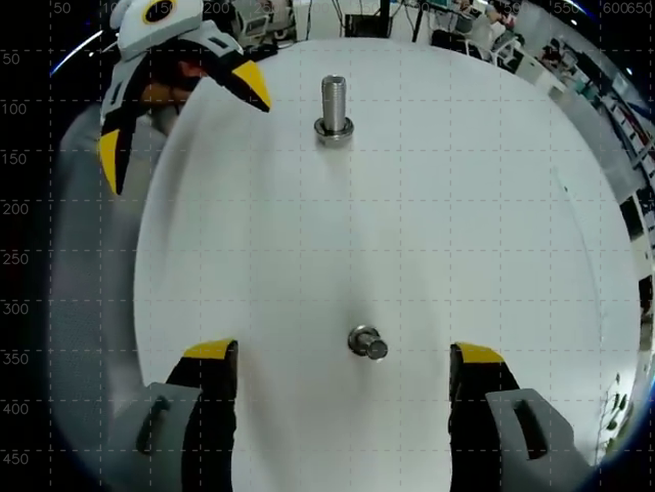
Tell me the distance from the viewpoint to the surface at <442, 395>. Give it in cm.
11.8 centimeters
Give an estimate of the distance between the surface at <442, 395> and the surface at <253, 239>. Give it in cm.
18.7 centimeters
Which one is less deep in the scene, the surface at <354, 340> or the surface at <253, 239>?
The surface at <354, 340>
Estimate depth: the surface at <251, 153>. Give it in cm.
19.1 centimeters
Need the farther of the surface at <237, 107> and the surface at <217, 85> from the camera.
The surface at <217, 85>
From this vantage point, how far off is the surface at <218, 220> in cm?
16.7 centimeters
